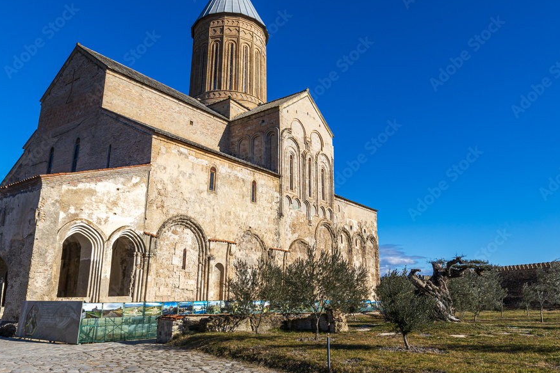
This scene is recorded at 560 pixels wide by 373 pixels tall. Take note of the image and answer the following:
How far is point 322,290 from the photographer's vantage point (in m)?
13.1

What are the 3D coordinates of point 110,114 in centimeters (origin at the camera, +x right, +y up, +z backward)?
(-810, 347, -1945)

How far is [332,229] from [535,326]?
42.3ft

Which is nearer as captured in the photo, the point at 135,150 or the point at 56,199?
the point at 56,199

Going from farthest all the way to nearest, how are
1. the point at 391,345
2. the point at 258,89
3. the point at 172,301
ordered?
the point at 258,89 → the point at 172,301 → the point at 391,345

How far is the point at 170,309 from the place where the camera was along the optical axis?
1567 centimetres

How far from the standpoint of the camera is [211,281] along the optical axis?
1882cm

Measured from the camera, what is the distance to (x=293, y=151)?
82.7 ft

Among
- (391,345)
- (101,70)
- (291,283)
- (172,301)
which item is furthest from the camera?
(101,70)

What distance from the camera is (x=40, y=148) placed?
22512 millimetres

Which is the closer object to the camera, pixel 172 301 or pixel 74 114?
pixel 172 301

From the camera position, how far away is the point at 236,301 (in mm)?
13958

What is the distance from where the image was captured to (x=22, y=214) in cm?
1433

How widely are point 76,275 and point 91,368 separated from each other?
10.8 meters

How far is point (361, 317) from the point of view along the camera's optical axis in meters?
22.8

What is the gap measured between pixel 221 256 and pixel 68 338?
805 centimetres

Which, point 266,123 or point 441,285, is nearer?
point 441,285

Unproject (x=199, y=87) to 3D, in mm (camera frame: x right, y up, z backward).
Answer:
(-5943, 7312, -29871)

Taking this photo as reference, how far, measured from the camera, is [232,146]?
2607 centimetres

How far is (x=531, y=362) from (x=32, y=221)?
1475cm

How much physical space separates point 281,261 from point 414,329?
12427 millimetres

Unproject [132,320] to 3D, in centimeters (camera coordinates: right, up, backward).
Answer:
(-488, -447, -1369)

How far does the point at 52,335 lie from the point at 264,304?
6910 millimetres
